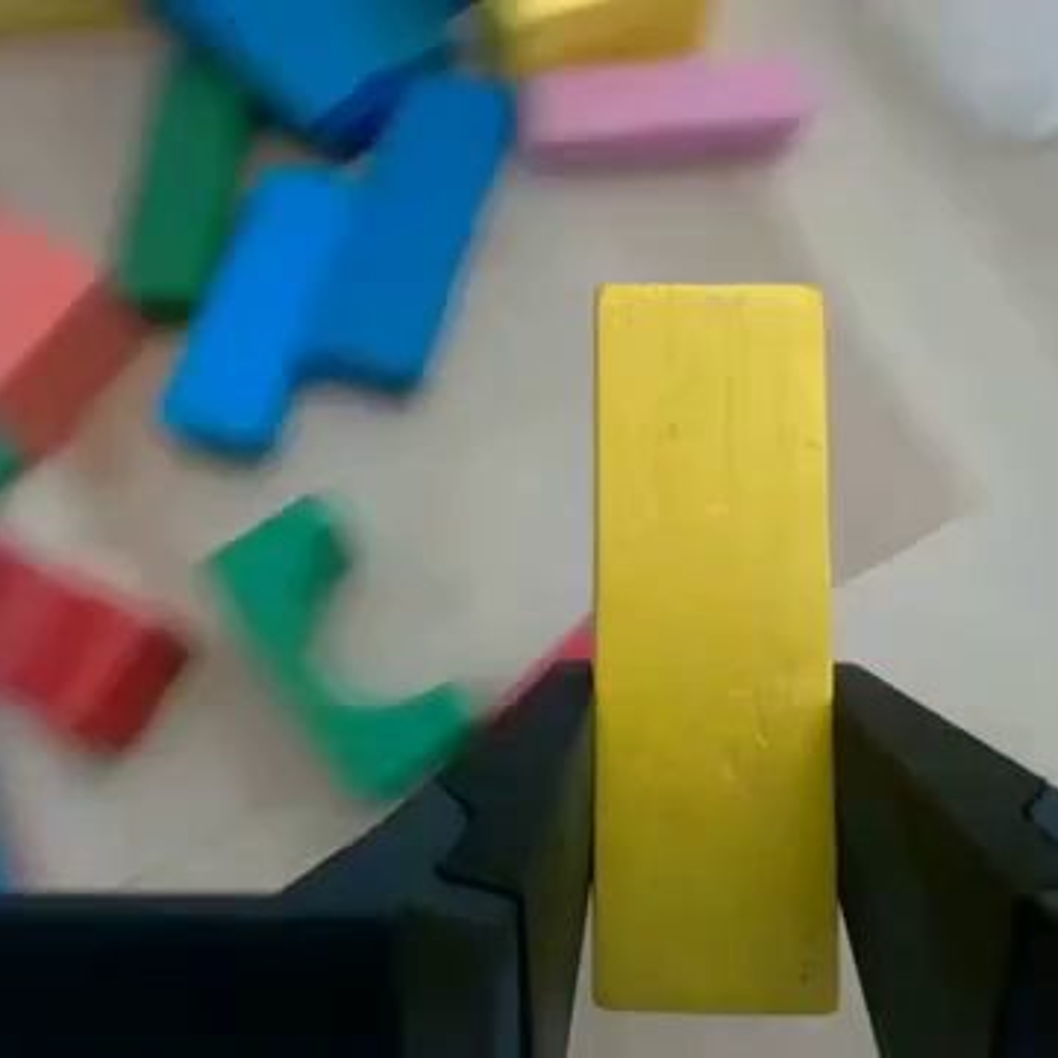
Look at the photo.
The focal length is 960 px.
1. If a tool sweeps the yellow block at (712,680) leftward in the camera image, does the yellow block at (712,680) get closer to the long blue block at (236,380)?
yes
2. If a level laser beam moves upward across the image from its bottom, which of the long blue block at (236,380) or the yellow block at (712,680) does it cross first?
the yellow block
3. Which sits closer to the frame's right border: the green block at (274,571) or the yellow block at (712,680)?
the yellow block
